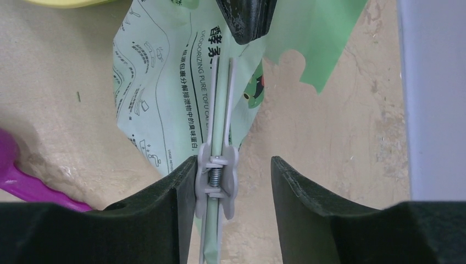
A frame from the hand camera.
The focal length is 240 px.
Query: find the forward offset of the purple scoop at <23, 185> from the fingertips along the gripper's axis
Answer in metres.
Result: 0.034m
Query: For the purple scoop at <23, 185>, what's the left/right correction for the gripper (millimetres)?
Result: 227mm left
